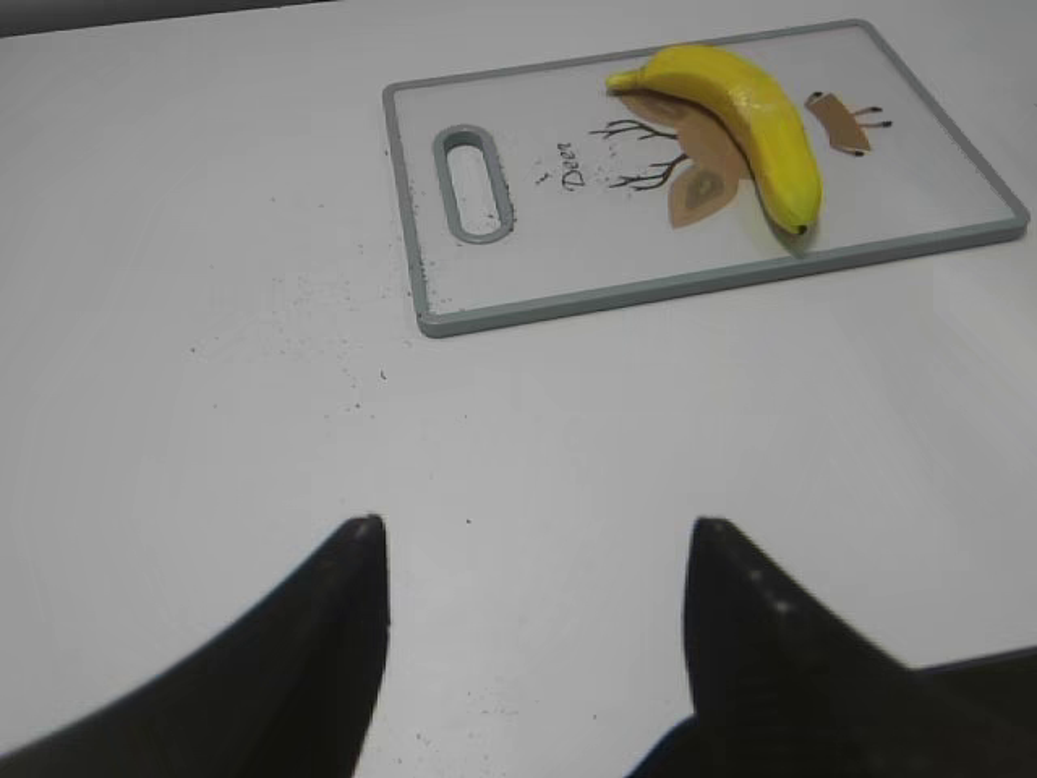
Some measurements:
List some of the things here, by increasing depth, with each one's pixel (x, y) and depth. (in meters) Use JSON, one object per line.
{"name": "white cutting board", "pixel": [579, 242], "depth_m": 0.469}
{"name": "yellow banana", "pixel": [751, 102], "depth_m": 0.482}

